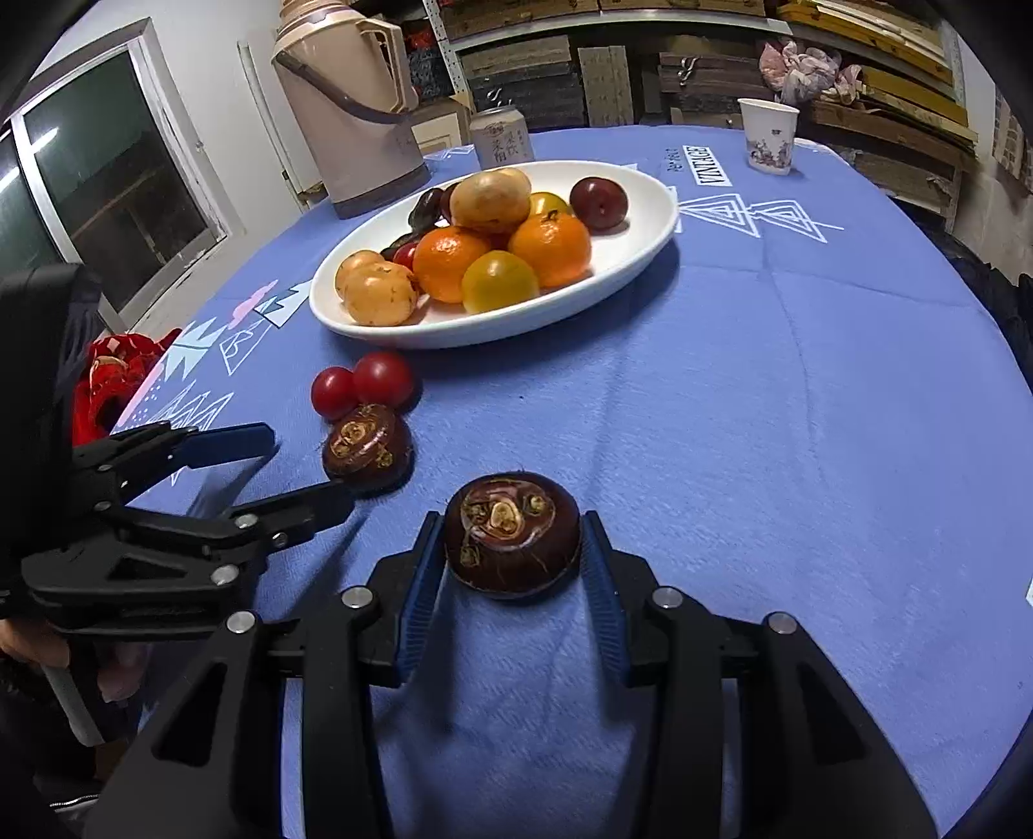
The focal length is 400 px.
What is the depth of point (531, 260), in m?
0.193
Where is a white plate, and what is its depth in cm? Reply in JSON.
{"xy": [428, 327], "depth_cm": 16.6}
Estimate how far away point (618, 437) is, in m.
0.152
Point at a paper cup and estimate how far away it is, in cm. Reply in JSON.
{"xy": [769, 146], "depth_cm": 27.9}
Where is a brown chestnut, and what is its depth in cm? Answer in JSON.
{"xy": [511, 525], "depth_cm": 10.8}
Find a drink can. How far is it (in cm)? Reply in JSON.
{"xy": [500, 135], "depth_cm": 34.9}
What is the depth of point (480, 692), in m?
0.103
